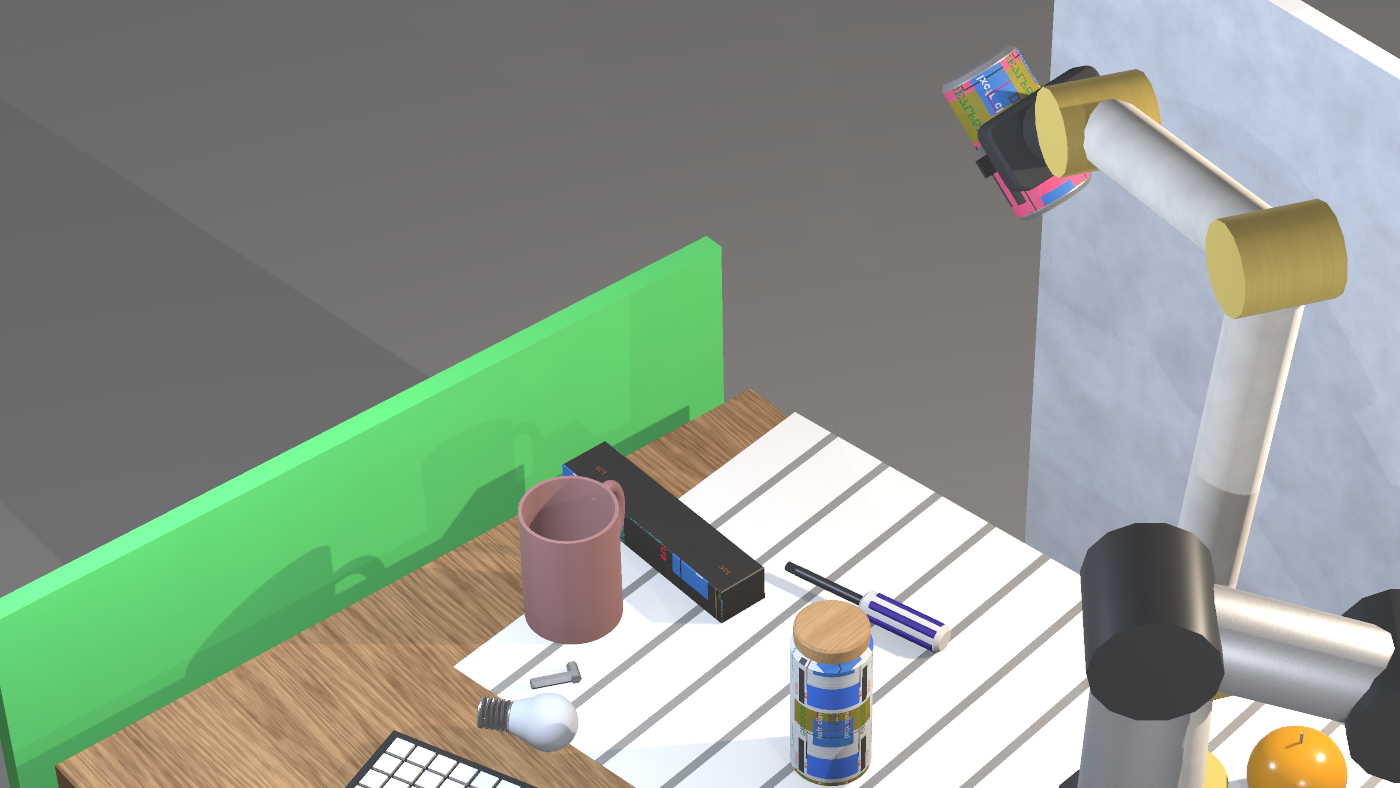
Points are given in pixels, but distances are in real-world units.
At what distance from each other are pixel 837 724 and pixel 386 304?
176.8cm

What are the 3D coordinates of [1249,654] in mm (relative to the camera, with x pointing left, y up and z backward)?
(-350, -166, -2354)

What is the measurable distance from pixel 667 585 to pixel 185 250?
1675mm

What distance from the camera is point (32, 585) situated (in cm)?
284.1

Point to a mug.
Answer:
[572,558]

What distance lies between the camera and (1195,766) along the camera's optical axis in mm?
2745

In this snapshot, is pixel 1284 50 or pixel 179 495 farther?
pixel 179 495

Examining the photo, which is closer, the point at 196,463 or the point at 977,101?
the point at 977,101

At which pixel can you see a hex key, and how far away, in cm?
[558,677], 291.0 cm

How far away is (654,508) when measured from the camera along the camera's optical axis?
301.9cm

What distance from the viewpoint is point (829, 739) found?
2786 mm

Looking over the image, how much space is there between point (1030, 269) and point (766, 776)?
1.73 meters

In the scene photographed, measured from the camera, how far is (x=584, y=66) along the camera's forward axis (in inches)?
189.26

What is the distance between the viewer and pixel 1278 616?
2368 millimetres

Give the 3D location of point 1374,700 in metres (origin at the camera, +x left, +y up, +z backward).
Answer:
(-0.432, -0.196, -2.366)

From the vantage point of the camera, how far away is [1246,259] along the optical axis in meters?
2.33

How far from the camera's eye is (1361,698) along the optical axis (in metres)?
2.38

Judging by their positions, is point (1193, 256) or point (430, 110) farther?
point (430, 110)

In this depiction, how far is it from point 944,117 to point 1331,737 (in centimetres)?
196.0
